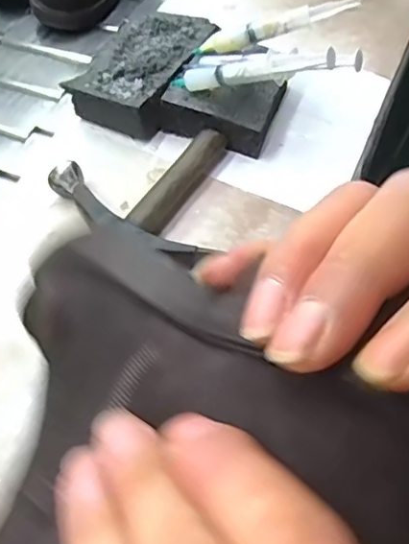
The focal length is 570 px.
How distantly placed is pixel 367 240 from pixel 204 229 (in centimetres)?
29.5

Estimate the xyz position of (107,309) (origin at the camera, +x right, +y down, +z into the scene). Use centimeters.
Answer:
(-4.0, 1.5, 23.1)

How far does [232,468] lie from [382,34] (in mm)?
517

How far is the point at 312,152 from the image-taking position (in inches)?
18.35

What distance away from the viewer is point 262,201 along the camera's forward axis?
17.23 inches

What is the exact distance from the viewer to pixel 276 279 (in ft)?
0.479

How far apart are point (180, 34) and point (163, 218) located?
0.190 meters

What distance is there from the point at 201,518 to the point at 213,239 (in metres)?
0.311

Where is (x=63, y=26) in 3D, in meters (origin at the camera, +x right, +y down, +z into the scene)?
(-0.161, -0.282, 0.656)

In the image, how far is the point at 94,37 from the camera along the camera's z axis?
676 millimetres

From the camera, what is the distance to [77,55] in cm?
64.5

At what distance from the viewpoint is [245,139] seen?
455 millimetres

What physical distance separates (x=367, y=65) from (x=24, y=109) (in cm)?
34.4

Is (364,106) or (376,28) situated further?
(376,28)

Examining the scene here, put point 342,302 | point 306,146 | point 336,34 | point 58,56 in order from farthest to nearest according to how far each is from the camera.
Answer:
point 58,56
point 336,34
point 306,146
point 342,302

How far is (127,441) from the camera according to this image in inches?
6.05

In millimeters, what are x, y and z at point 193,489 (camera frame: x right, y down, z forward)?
(-2, 48, 126)

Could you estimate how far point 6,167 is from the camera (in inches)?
21.84

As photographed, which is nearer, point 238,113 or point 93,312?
point 93,312

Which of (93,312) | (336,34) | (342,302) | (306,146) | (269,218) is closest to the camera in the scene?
(342,302)

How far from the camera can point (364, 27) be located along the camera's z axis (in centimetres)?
53.8

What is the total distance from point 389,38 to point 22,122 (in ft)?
1.210

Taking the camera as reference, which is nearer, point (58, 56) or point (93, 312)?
point (93, 312)
